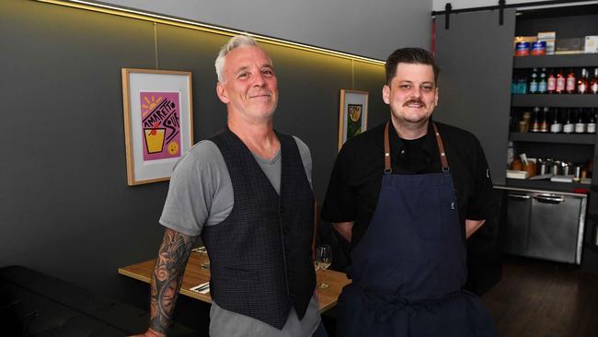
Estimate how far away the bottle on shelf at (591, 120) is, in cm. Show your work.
Edges: (593, 108), (591, 133)
Physical size ≈ 26.2 cm
Apparent size = sqrt((593 - 591)^2 + (133 - 108)^2) = 25 px
Focal length ≈ 490 px
Distance from the camera = focal length * physical size / apparent size = 490 * 26.2 / 25 = 513.5 cm
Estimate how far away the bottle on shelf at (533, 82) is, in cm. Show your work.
Edges: (534, 68), (533, 93)
Physical size ≈ 27.4 cm
Apparent size = sqrt((534 - 533)^2 + (93 - 68)^2) = 25 px
Distance from the camera = focal length * physical size / apparent size = 490 * 27.4 / 25 = 537.0 cm
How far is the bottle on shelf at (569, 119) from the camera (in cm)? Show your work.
Edges: (568, 108), (567, 133)
Physical size ≈ 26.6 cm
Apparent size = sqrt((568 - 567)^2 + (133 - 108)^2) = 25 px
Distance from the camera = focal length * physical size / apparent size = 490 * 26.6 / 25 = 521.4 cm
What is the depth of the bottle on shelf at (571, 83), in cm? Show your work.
Edges: (572, 70), (570, 93)
Physical size ≈ 23.5 cm
Apparent size = sqrt((572 - 570)^2 + (93 - 70)^2) = 23 px
Distance from the camera = focal length * physical size / apparent size = 490 * 23.5 / 23 = 500.7 cm
